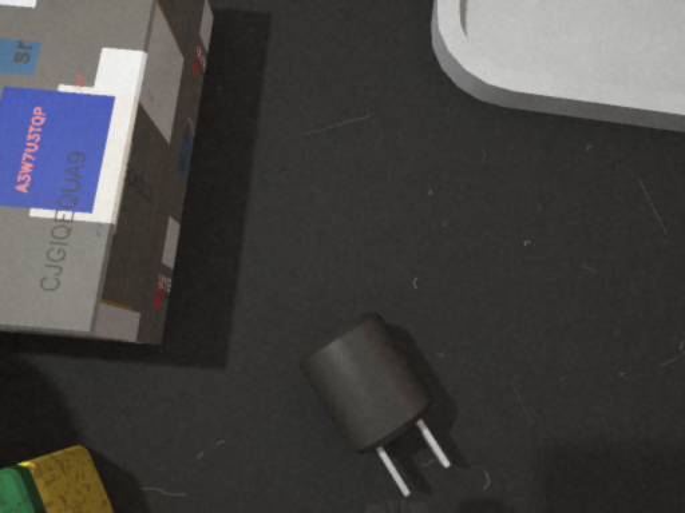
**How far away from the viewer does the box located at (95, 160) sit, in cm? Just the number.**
11.5

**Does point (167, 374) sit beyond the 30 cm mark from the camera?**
No.

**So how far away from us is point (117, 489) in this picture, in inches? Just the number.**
5.6

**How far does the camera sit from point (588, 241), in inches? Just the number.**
6.4

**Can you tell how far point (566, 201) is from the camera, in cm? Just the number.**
16.5

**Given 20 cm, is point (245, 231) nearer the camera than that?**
Yes.

